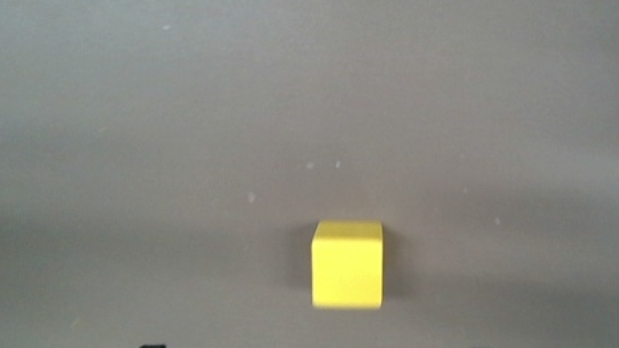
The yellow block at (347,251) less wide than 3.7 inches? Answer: Yep.
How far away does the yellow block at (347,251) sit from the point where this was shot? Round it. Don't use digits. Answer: Fourteen inches.
